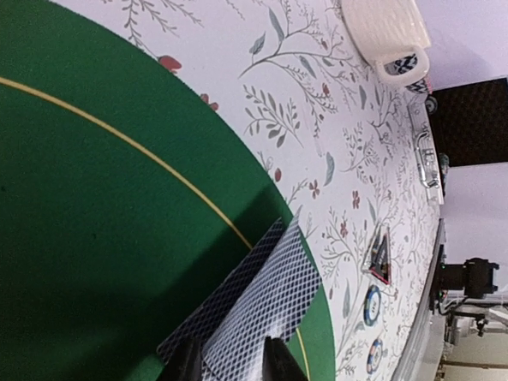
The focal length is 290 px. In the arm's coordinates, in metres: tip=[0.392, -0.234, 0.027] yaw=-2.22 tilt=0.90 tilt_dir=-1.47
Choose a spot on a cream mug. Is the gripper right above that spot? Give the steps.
Cream mug: at (386, 29)
Where the gripper would land: (206, 339)
Error right in the image ≈ 0.207 m
Error up in the image ≈ 0.254 m
Image right, in the arm's axes = (cos(yaw), sin(yaw)) = (cos(-2.22), sin(-2.22)) = (-0.605, -0.797)
Image up, in the arm's axes = (-sin(yaw), cos(yaw)) = (0.797, -0.605)
Move = error right × image right + error up × image up = 0.207 × (-0.605, -0.797) + 0.254 × (0.797, -0.605) = (0.077, -0.319) m
Goal = tip + move = (0.392, -0.234) + (0.077, -0.319) = (0.469, -0.553) m
Distance to move = √(0.077² + (-0.319)²) = 0.328 m
Lined up (within 0.02 m)? 0.328 ≥ 0.02, so no
